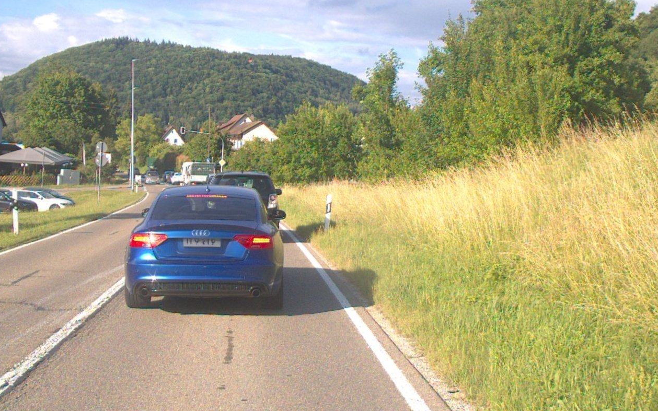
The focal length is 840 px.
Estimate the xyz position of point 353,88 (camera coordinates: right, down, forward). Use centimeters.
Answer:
(168, -770, 5812)

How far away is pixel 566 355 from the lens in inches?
249

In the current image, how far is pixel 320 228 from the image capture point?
22297 mm

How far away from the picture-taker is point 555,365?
20.4 ft

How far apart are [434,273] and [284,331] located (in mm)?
3931

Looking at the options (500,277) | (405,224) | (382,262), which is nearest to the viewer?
(500,277)

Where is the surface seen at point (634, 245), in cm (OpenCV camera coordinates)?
(282, 35, 797)

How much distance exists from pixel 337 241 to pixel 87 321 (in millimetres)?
9389

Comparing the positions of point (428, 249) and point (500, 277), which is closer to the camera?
point (500, 277)

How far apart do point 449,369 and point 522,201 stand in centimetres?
900

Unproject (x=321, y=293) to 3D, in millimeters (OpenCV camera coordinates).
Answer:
(-101, 1113, 11265)

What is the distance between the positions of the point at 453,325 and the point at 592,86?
23981mm

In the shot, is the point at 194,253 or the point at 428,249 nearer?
the point at 194,253

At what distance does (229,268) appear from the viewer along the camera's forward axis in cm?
875

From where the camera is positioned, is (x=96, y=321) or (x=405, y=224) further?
(x=405, y=224)

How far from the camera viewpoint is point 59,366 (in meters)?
6.68

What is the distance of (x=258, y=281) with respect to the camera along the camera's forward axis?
8830 millimetres

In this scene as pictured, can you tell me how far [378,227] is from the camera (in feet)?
63.9

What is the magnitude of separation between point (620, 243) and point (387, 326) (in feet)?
8.18

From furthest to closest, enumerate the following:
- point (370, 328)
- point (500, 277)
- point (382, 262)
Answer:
point (382, 262)
point (500, 277)
point (370, 328)

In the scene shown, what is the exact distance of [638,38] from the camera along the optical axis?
34076 millimetres

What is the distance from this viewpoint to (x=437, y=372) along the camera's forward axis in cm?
700

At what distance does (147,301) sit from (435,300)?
10.7 feet
